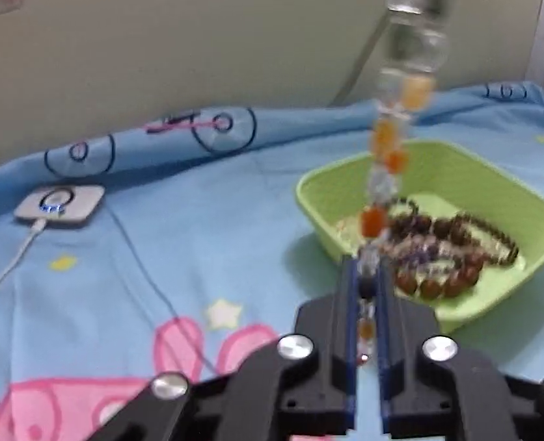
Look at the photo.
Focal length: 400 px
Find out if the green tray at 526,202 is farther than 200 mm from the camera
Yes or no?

yes

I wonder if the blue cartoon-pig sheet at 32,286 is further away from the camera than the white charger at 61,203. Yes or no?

no

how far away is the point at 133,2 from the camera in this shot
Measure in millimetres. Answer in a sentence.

The estimated depth of the point at 133,2 from the camera is 323 mm.

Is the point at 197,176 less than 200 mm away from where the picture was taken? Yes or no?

no

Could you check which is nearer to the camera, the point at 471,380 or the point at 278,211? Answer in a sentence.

Measured from the camera, the closer of the point at 471,380 and the point at 278,211 is the point at 471,380.

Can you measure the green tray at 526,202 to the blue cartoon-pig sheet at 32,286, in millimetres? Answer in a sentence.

Taking depth into account, the green tray at 526,202 and the blue cartoon-pig sheet at 32,286 are 417 mm apart.

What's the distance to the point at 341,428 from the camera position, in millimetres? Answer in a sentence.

The point at 341,428 appears at a camera distance of 69 mm.

